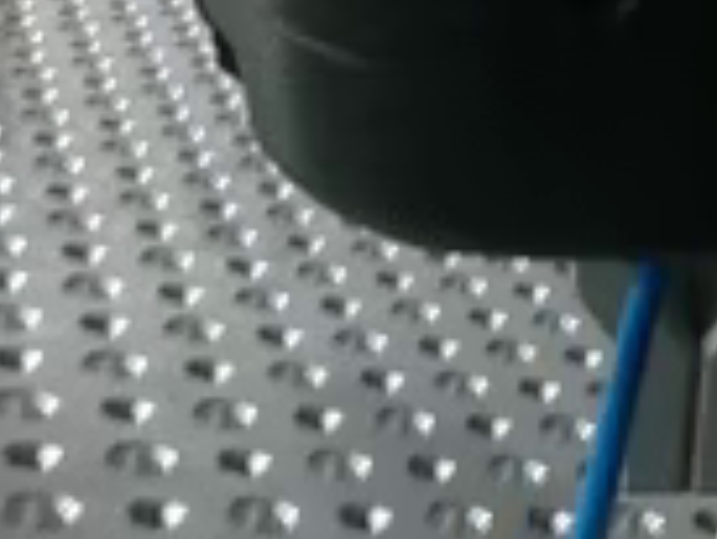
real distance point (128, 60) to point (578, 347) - 161 mm
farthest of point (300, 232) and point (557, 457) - point (300, 232)
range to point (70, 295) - 272 mm
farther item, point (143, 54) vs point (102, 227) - point (143, 54)
